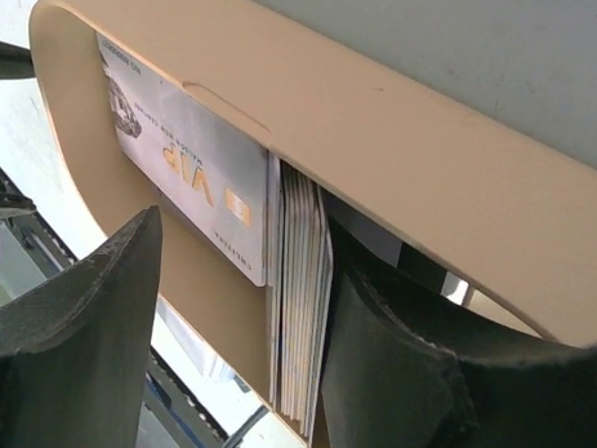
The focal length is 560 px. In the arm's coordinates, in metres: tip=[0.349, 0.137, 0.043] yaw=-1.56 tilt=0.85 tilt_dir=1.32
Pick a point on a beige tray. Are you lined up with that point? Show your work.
Beige tray: pixel (553, 239)
Where the gripper would land if it went straight down: (244, 211)
Error right in the image ≈ 0.068 m
Error up in the image ≈ 0.044 m (measured in the arm's xy plane; from this camera angle, the point appears below the landing spot)
Image right, in the arm's axes = (cos(yaw), sin(yaw)) = (cos(-1.56), sin(-1.56)) = (0.011, -1.000)
Image up, in the arm's axes = (-sin(yaw), cos(yaw)) = (1.000, 0.011)
Move = error right × image right + error up × image up = 0.068 × (0.011, -1.000) + 0.044 × (1.000, 0.011) = (0.045, -0.068) m
New position = tip + move = (0.349, 0.137) + (0.045, -0.068) = (0.394, 0.069) m
Length of the move = √(0.045² + (-0.068)²) = 0.082 m
Lined up (within 0.02 m)? 0.082 ≥ 0.02, so no
